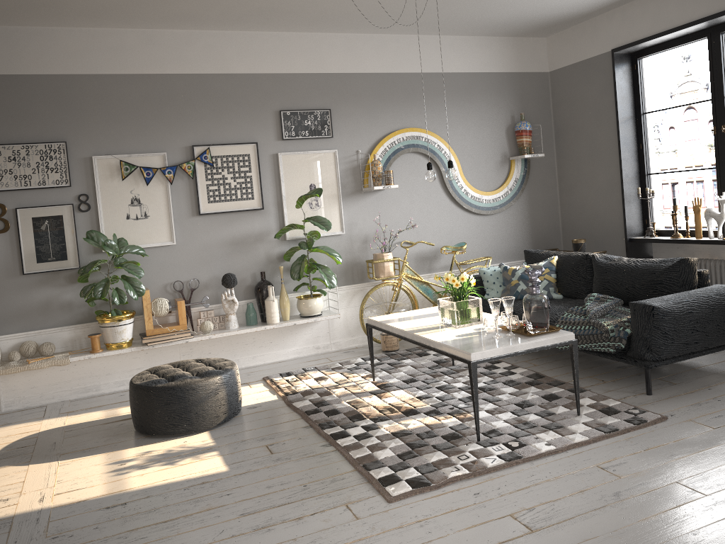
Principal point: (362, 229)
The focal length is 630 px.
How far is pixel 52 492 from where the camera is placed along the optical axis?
3300 millimetres

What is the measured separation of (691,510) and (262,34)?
15.9 feet

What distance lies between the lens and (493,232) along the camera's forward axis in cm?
665

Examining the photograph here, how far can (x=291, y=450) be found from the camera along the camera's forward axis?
141 inches

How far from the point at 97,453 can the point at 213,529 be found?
1.42m

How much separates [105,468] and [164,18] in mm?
3409

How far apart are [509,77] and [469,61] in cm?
51

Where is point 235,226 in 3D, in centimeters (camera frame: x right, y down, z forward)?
(-114, -3, 560)

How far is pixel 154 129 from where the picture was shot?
533 cm

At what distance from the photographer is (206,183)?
5.48 m

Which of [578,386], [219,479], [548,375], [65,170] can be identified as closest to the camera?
[219,479]

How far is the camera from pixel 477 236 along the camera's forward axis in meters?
6.58

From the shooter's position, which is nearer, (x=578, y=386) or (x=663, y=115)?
(x=578, y=386)

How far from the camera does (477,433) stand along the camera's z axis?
3411 millimetres

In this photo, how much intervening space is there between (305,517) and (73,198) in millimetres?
3466

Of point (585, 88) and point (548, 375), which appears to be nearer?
point (548, 375)

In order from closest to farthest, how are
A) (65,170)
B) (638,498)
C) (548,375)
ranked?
1. (638,498)
2. (548,375)
3. (65,170)

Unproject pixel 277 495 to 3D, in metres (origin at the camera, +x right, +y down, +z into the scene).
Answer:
(-0.41, 1.29, 3.04)

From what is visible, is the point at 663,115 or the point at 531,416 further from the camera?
the point at 663,115

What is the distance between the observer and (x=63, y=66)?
16.6ft

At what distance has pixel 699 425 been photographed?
11.2 feet

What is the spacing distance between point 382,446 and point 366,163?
10.5 feet

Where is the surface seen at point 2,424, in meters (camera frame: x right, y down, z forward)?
(-2.62, 1.42, 4.56)
